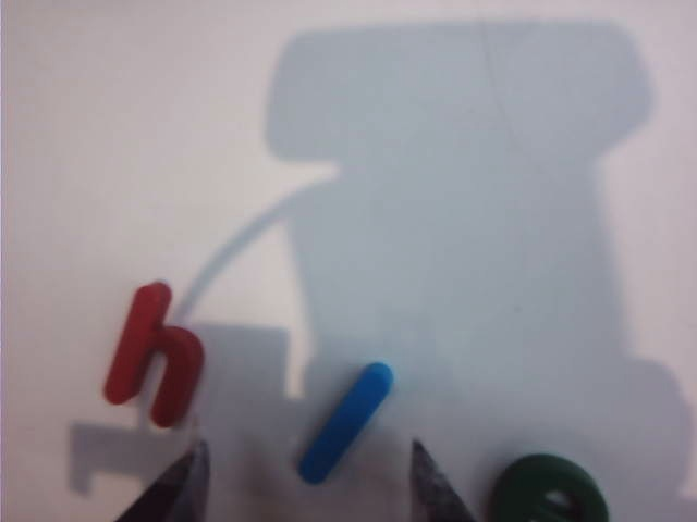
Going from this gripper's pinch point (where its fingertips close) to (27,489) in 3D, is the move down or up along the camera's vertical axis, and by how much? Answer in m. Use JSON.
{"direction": "down", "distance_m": 0.026}

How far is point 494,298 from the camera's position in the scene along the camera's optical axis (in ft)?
0.353

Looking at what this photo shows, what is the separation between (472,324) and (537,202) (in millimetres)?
30

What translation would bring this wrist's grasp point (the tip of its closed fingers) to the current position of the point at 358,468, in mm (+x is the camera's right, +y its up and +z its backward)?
(10, -12, -20)

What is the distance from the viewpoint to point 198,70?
4.62 inches

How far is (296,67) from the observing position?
0.113 meters

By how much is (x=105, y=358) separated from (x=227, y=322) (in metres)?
0.035

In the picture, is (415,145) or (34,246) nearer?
(415,145)

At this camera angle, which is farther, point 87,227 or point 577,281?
point 87,227

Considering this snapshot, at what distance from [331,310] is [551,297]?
0.048 metres

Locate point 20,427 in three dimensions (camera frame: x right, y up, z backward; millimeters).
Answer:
(-90, -45, -133)

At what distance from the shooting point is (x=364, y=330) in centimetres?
11.3

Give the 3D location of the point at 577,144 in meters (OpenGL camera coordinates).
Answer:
(0.046, 0.024, -0.103)

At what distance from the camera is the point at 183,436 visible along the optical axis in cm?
12.4

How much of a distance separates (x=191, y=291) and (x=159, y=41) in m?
0.060

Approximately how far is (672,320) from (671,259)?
0.041 ft

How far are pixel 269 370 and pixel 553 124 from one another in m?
0.084

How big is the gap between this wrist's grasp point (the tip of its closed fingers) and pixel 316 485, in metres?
0.028

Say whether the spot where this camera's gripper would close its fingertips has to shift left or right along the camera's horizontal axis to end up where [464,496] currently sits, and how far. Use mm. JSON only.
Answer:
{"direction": "right", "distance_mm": 33}

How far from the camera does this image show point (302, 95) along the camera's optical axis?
11.3cm

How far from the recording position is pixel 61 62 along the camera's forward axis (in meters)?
0.124

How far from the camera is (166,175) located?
12.1 cm

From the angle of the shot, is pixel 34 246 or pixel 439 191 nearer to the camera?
pixel 439 191

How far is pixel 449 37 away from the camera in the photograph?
10.6cm

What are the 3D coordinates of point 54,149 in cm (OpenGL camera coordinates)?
(-7.6, 2.8, -12.6)
